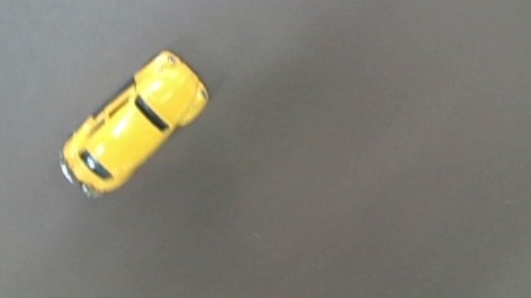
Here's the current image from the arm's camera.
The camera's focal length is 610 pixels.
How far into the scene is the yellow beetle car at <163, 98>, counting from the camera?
about 40.1cm

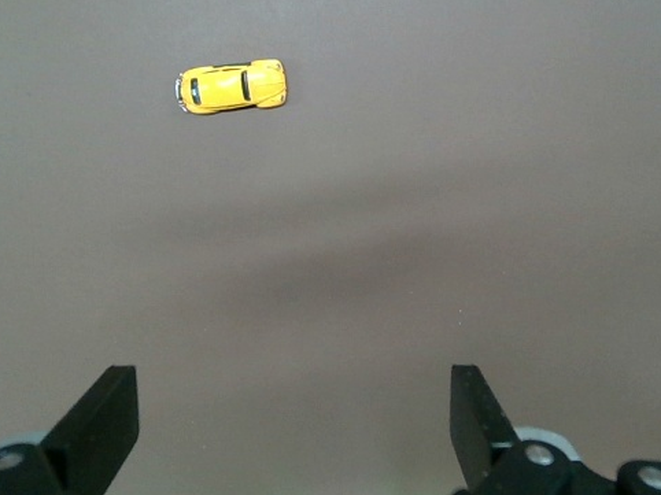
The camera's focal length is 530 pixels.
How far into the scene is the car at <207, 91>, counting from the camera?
about 52.6cm

